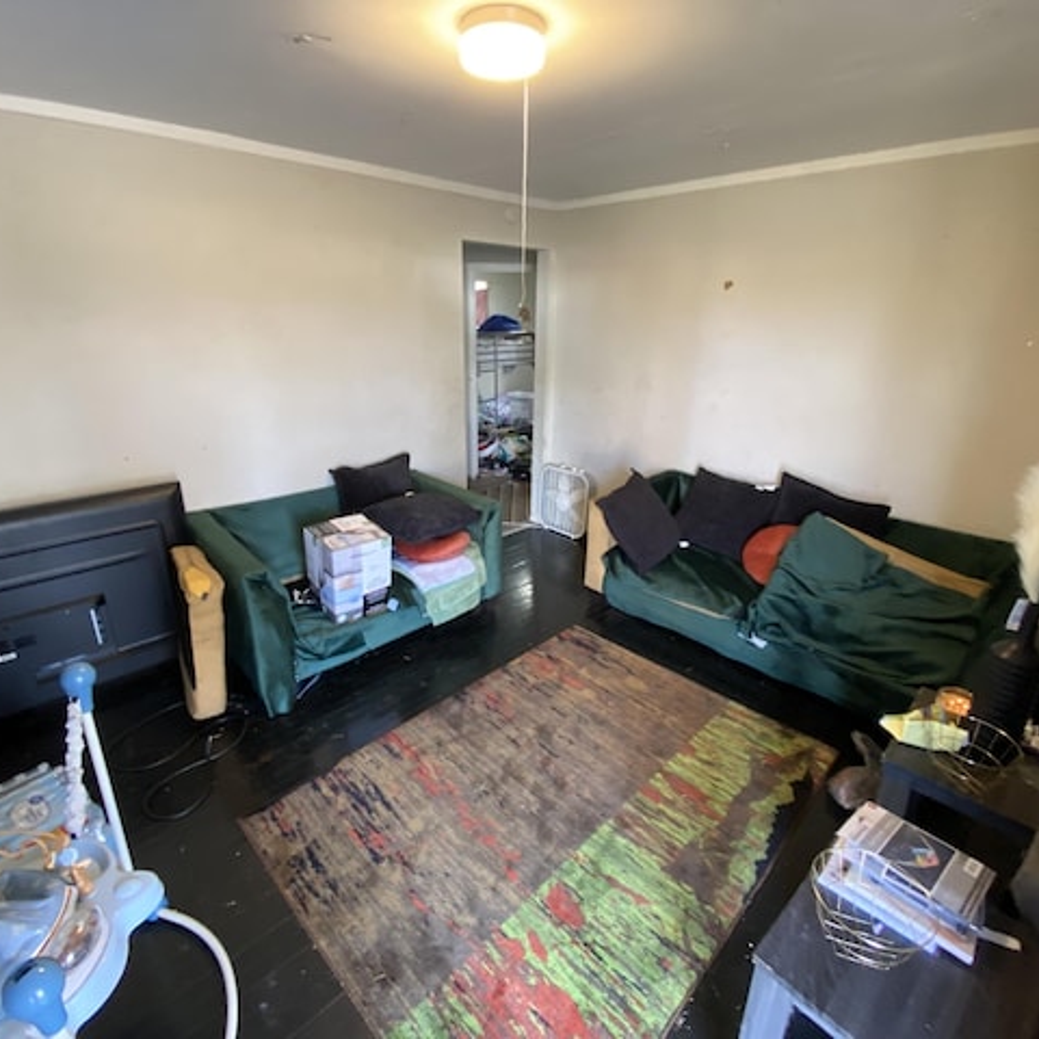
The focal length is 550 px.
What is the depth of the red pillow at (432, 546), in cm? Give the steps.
Edges: (395, 555), (470, 542)
True size ≈ 37.9 cm
Apparent size = √((470 − 395)² + (555 − 542)²) = 76 px
Depth = focal length × true size / apparent size = 550 × 37.9 / 76 = 274.3 cm
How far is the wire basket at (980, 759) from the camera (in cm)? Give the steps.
Edges: (956, 725), (1015, 763)
True size ≈ 17.8 cm
Apparent size = √((1015 − 956)² + (763 − 725)²) = 70 px
Depth = focal length × true size / apparent size = 550 × 17.8 / 70 = 139.9 cm
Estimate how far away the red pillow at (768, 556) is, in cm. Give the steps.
Edges: (788, 523), (756, 583)
True size ≈ 34.4 cm
Apparent size = √((788 − 756)² + (583 − 523)²) = 68 px
Depth = focal length × true size / apparent size = 550 × 34.4 / 68 = 278.2 cm
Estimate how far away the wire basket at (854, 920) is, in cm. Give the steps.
Edges: (815, 857), (903, 963)
True size ≈ 27.3 cm
Apparent size = √((903 − 815)² + (963 − 857)²) = 138 px
Depth = focal length × true size / apparent size = 550 × 27.3 / 138 = 108.8 cm
